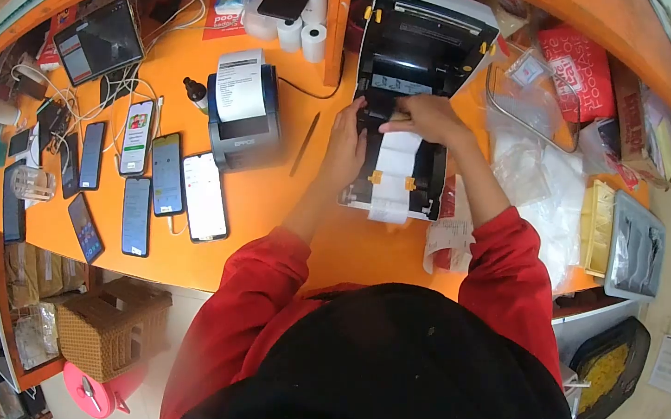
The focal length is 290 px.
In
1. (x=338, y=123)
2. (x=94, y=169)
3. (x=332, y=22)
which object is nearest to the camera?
(x=332, y=22)

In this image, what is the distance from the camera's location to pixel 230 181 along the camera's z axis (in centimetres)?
50.8

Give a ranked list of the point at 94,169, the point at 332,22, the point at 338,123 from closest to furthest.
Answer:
the point at 332,22, the point at 338,123, the point at 94,169

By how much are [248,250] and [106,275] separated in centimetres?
132.7

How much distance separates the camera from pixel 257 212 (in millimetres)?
520

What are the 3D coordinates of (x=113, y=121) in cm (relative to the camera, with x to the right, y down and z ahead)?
(-51.6, -20.4, 49.5)

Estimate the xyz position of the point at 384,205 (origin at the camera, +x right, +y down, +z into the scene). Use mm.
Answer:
(78, -5, 452)

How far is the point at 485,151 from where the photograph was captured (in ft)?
1.804

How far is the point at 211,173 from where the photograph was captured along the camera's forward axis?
50.4 centimetres

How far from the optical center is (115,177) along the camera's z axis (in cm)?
49.0

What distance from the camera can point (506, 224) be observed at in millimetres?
316

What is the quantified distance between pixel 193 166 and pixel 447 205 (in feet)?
1.571

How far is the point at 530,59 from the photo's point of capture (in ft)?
1.643

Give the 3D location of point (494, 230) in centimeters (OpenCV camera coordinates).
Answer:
(20.2, 2.7, 32.5)

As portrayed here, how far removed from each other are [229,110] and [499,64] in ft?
2.029

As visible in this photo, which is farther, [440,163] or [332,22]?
[440,163]

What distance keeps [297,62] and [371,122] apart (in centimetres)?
22.5

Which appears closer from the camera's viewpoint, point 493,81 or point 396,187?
point 396,187

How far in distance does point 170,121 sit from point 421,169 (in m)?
0.508

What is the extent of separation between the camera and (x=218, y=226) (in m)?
0.503

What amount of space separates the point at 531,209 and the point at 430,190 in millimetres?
275

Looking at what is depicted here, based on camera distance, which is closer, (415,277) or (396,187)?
(396,187)

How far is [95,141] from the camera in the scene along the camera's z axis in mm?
480
